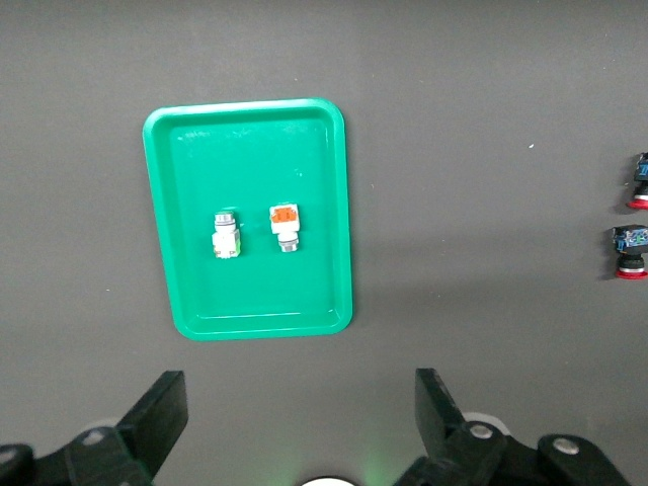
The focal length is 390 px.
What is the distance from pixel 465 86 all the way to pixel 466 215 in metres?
0.176

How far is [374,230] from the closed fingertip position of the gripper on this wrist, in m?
0.425

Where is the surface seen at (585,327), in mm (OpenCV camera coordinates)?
(408, 127, 613)

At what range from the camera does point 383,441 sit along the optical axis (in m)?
0.665

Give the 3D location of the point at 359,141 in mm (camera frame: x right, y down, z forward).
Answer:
(45, -146, 541)

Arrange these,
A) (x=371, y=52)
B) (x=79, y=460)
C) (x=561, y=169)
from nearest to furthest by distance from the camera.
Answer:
(x=79, y=460) < (x=371, y=52) < (x=561, y=169)

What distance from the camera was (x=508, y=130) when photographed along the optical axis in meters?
0.538

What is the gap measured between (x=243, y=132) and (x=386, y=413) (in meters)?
0.497

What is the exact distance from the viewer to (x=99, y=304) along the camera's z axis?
0.599 metres

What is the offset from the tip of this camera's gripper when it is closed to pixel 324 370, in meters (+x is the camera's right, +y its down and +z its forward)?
(0.006, 0.135, 0.465)

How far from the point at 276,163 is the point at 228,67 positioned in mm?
139

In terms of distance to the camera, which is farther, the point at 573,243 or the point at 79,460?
the point at 573,243

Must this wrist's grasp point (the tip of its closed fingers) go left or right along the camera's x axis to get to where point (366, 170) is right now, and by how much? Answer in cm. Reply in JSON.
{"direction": "right", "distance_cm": 6.5}

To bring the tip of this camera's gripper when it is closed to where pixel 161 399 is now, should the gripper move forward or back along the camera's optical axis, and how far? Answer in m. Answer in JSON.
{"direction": "back", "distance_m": 0.035}

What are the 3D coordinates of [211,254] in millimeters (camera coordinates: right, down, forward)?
(-171, 11, 580)

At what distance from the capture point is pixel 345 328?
0.610 metres

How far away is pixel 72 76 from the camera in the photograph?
0.518 m

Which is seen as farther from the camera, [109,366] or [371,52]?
[109,366]

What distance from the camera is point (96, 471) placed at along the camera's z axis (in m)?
0.090

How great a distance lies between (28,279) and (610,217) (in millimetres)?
871

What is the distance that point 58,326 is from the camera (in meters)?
0.608

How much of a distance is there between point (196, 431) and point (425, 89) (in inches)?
25.39

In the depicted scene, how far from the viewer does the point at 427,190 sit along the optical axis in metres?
0.558

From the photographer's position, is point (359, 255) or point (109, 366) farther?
point (109, 366)

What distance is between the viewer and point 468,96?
52.7 centimetres

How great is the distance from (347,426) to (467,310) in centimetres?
27.8

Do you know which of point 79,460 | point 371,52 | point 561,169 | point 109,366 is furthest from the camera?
point 109,366
